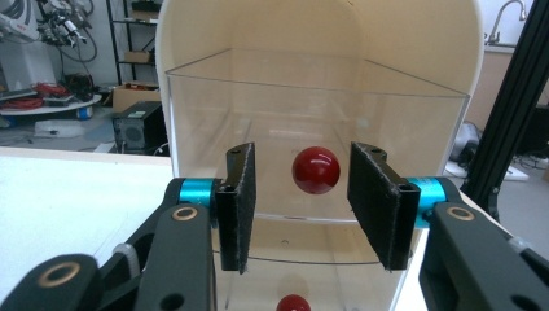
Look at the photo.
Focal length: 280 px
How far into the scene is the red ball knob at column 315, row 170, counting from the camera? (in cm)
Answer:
approximately 10.1 cm
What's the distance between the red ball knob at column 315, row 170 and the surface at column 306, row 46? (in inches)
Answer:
approximately 7.1 in
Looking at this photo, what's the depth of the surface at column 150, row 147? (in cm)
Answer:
approximately 169.9 cm
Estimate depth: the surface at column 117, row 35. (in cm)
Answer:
approximately 290.7 cm
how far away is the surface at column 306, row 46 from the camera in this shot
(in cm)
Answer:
approximately 24.9 cm
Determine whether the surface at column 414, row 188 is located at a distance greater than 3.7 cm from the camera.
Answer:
yep
